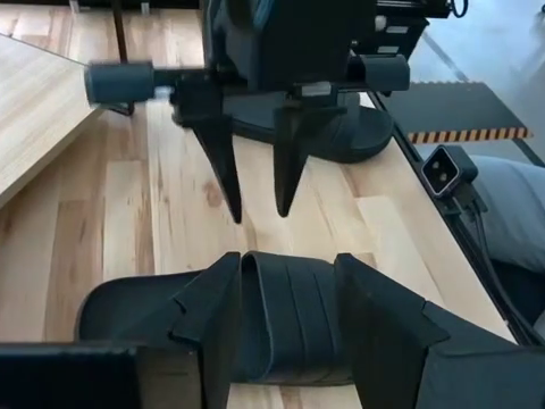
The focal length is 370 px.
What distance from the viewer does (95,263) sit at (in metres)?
0.326

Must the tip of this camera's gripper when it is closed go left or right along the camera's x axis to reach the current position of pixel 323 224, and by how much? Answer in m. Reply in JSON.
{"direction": "right", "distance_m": 0.048}

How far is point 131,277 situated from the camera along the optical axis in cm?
30.7

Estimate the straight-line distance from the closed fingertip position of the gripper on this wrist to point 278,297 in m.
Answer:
0.173

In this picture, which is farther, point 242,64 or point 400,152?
point 400,152

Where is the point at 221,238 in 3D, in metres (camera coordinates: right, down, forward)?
(-0.051, 0.034, 0.367)

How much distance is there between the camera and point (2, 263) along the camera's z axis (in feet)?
1.014

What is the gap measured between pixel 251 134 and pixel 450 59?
2.513m

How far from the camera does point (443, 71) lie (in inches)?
93.24

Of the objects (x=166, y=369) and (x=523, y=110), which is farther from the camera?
(x=523, y=110)

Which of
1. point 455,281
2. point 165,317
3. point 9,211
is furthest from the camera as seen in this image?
point 455,281

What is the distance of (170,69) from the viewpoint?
7.83 inches

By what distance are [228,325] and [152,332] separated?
0.023m

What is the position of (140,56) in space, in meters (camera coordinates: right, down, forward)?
(-0.194, -0.217, 0.533)

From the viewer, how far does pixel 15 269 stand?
30.8 cm

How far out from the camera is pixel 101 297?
296 millimetres

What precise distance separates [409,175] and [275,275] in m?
0.265

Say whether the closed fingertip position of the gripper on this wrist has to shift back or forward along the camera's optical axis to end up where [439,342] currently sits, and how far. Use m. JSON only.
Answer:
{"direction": "back", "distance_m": 0.050}

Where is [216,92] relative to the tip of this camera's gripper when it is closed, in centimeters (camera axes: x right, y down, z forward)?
(-3.7, -8.2, 9.4)

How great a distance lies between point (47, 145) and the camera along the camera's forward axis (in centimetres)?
34.4

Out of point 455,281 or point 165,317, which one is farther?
point 455,281

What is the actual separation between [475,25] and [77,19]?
3.155 m

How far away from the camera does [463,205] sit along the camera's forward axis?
1.356 ft

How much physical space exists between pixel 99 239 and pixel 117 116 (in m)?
0.179

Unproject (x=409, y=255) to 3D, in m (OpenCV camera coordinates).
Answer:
(0.145, 0.054, 0.396)

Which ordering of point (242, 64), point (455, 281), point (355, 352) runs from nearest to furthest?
point (355, 352)
point (242, 64)
point (455, 281)
